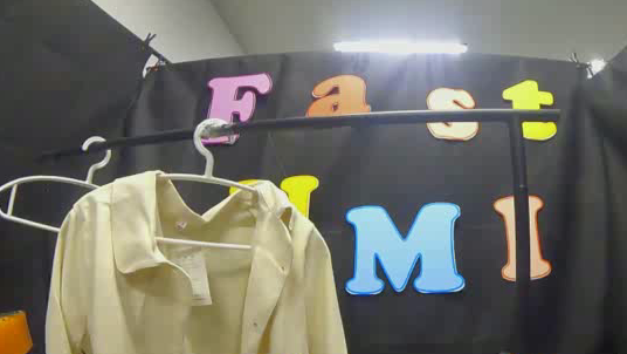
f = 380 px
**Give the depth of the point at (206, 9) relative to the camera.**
Around 2260 millimeters

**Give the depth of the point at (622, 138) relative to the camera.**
Around 823 millimeters

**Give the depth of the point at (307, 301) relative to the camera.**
Around 501 millimeters

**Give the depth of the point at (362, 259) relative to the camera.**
Around 1046 millimeters

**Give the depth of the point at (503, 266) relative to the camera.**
Around 939 millimeters

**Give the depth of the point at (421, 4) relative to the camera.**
Around 2063 millimeters

